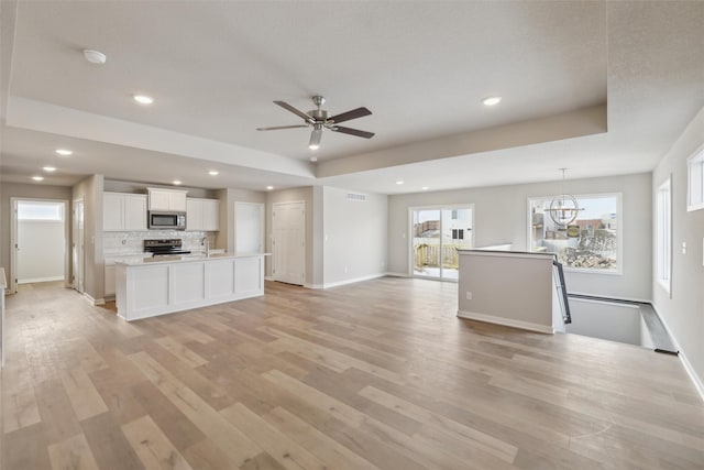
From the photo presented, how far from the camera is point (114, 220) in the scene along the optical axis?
6.41 metres

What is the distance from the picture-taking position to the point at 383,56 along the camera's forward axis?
8.21ft

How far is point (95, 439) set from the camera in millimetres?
2059

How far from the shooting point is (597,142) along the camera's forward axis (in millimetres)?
3803

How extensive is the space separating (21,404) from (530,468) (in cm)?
375

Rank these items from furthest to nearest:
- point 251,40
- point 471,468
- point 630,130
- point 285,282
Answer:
point 285,282 > point 630,130 > point 251,40 > point 471,468

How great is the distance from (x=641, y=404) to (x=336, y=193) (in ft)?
20.9

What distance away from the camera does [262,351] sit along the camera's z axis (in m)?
3.52

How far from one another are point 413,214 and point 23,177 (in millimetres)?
9029

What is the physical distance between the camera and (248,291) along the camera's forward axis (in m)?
6.30

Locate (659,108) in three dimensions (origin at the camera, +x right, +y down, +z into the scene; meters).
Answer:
(2.70, -1.11, 2.71)

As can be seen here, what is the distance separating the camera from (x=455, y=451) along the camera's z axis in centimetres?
194

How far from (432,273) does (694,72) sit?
7030 millimetres

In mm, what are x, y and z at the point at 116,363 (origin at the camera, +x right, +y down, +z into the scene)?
(-2449, 1336, 3205)

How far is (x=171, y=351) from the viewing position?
11.6ft

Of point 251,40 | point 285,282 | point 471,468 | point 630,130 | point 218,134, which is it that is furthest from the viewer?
point 285,282

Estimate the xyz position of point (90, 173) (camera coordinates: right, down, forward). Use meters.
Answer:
(-4.94, -1.16, 5.84)

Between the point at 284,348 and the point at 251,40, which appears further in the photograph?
the point at 284,348

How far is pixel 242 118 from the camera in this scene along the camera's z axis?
382cm

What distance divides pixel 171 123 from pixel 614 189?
7.76 m

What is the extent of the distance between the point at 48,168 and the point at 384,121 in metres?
5.89

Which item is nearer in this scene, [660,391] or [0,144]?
[660,391]

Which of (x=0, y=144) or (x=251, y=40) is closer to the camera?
(x=251, y=40)
